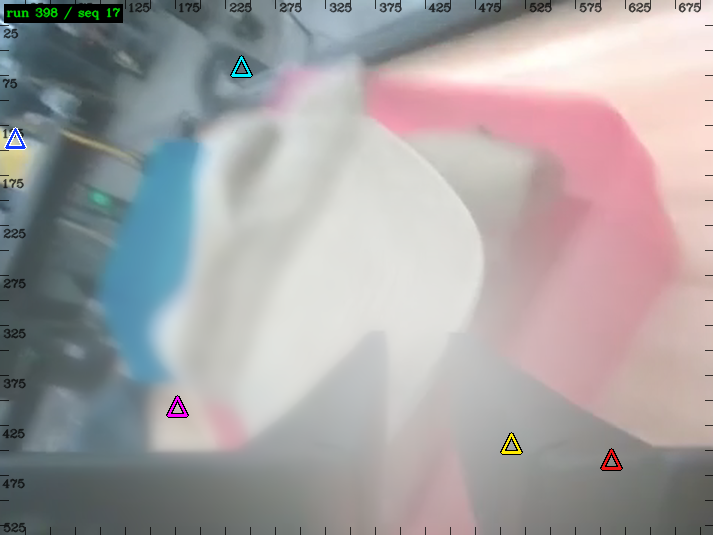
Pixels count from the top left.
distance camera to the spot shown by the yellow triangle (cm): 7.2
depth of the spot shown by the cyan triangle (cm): 60.4
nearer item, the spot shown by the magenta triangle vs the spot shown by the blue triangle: spot shown by the magenta triangle
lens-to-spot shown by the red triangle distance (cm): 5.2
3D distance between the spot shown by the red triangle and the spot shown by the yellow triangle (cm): 2.1
